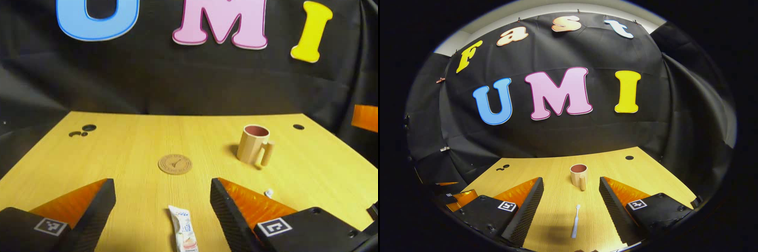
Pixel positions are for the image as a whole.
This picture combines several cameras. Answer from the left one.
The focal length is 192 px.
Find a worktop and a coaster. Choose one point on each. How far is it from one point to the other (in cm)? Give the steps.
Worktop: at (140, 140), depth ≈ 58.1 cm
Coaster: at (174, 164), depth ≈ 47.3 cm
Difference across the image ≈ 11.1 cm
Depth difference = 58.1 - 47.3 = 10.8 cm
Total distance = sqrt(difference across the image^2 + depth difference^2) = sqrt(11.1^2 + 10.8^2) = 15.5 cm
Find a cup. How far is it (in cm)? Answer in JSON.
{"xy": [254, 145], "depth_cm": 45.6}
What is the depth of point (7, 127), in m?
0.573
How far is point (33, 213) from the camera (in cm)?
6.7
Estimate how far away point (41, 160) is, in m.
0.419
